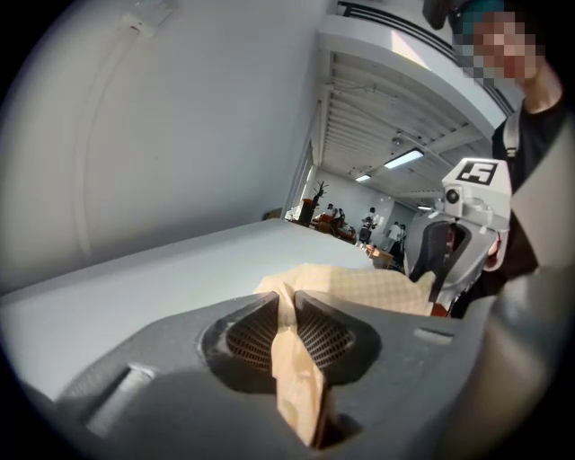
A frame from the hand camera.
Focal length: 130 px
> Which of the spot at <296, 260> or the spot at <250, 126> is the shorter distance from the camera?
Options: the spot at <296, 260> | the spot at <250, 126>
the spot at <296, 260>
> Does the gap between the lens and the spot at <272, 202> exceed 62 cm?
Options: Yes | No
Yes
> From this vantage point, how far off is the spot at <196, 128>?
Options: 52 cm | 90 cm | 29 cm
29 cm
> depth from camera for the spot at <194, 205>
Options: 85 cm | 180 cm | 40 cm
40 cm
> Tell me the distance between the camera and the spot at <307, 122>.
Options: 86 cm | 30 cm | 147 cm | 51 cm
147 cm
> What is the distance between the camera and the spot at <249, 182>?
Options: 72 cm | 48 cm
72 cm
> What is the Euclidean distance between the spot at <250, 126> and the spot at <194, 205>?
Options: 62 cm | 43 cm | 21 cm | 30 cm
43 cm
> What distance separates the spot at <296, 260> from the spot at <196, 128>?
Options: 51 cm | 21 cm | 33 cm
51 cm
